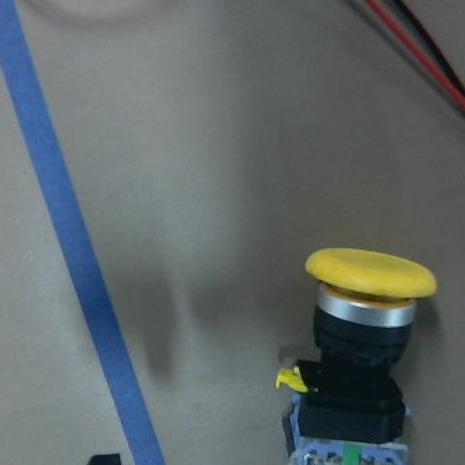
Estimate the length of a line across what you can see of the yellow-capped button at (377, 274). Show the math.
Actual size ≈ 3.8 cm
Endpoints: (306, 260), (436, 286)
Apparent size = sqrt((436 - 306)^2 + (286 - 260)^2) = 133 px
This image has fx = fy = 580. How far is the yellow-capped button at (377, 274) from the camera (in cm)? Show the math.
Distance from the camera = focal length * actual size / apparent size = 580 * 3.8 / 133 = 16.6 cm
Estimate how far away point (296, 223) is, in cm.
19.2
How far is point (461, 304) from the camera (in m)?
0.198
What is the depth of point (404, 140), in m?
0.190
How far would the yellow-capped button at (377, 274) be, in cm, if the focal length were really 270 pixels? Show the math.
Distance from the camera = focal length * actual size / apparent size = 270 * 3.8 / 133 = 7.7 cm
